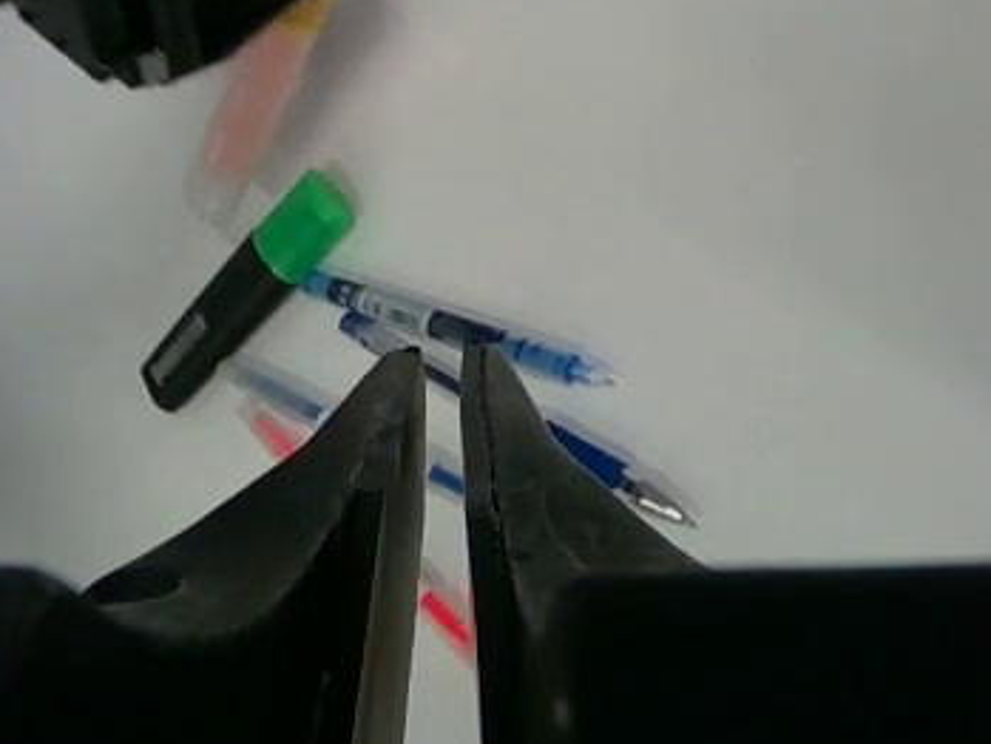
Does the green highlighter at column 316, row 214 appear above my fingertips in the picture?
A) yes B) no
A

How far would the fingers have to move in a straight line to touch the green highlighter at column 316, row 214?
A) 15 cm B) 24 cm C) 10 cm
B

